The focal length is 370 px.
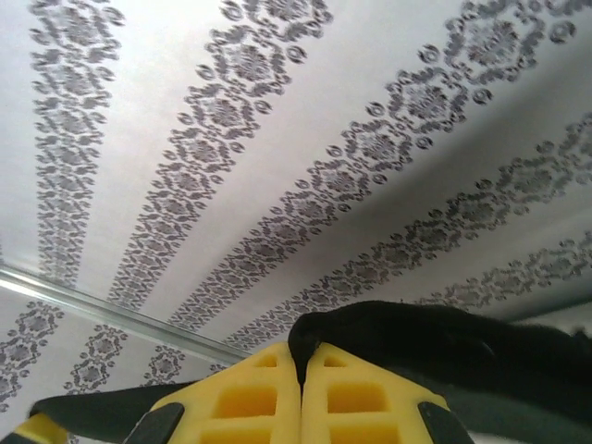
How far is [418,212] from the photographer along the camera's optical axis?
396 mm

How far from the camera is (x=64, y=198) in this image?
500mm

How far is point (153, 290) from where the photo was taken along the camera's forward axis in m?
0.694

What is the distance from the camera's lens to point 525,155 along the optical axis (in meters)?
0.314

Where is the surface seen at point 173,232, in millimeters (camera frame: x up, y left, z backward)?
(-9, 176, -521)

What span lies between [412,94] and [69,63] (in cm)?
30.3

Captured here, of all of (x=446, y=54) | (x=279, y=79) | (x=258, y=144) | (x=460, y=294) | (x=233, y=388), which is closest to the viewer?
(x=233, y=388)

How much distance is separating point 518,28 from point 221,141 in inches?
10.28

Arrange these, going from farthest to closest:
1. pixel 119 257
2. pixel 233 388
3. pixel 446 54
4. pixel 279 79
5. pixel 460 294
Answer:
pixel 119 257
pixel 460 294
pixel 279 79
pixel 446 54
pixel 233 388

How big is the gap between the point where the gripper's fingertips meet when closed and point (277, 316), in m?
0.608

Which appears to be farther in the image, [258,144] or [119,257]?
[119,257]

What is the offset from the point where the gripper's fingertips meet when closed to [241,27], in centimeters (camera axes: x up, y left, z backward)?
(18.5, 4.2, -17.9)

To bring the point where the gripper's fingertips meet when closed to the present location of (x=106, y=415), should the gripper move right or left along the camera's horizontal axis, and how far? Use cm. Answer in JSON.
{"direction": "left", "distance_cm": 15.9}

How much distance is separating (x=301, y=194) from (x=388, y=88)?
0.513 ft

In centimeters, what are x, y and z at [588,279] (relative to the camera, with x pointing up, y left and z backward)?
(-6.3, -34.3, -42.2)

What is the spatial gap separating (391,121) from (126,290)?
0.624 metres

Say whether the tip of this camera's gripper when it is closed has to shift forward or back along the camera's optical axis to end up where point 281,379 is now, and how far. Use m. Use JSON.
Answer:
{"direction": "back", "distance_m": 0.020}

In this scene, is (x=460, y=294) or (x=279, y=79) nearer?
(x=279, y=79)

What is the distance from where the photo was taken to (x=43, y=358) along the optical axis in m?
0.705

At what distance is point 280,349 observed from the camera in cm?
8.6

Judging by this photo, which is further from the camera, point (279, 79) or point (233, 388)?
point (279, 79)

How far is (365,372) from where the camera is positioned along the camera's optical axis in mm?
75

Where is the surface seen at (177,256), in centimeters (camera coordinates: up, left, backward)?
(-4.8, 18.8, -57.3)

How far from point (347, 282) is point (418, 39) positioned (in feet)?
1.174

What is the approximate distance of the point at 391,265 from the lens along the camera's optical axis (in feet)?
1.593

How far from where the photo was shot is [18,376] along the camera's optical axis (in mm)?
675

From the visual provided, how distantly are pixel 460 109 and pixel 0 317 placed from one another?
86.0cm
